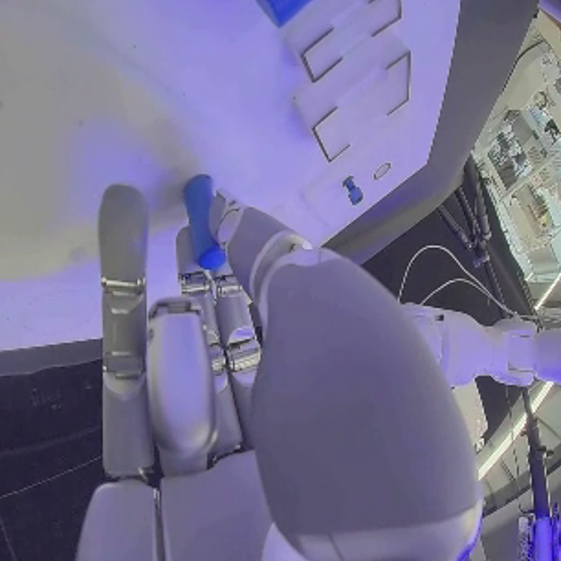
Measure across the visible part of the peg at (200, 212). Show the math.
Physical size ≈ 4.7 cm
Endpoints: (194, 177), (212, 271)
Size in pixels = √((212 - 194)² + (271 - 177)²) = 96 px
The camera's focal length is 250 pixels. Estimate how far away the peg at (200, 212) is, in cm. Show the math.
Distance from the camera = focal length · physical size / size in pixels = 250 · 4.7 / 96 = 12.2 cm
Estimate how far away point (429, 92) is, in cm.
16.4
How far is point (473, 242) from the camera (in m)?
0.628
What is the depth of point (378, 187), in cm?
28.0
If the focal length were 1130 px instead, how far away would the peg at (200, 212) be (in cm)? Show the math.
Distance from the camera = focal length · physical size / size in pixels = 1130 · 4.7 / 96 = 55.3 cm
